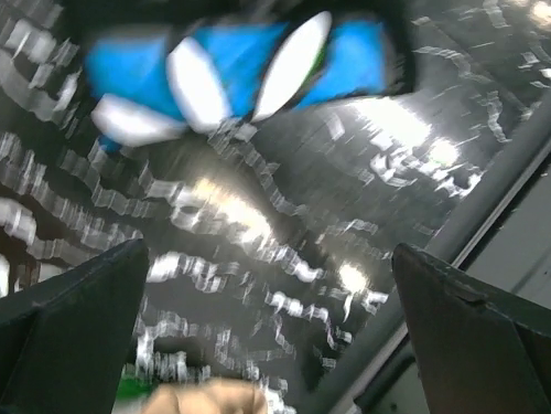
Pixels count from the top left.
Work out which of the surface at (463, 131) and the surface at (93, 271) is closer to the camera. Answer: Of the two, the surface at (463, 131) and the surface at (93, 271), the one nearest the camera is the surface at (93, 271).
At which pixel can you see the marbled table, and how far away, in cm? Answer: (385, 128), 33.6cm
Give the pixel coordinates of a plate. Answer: I can't spot any plate.
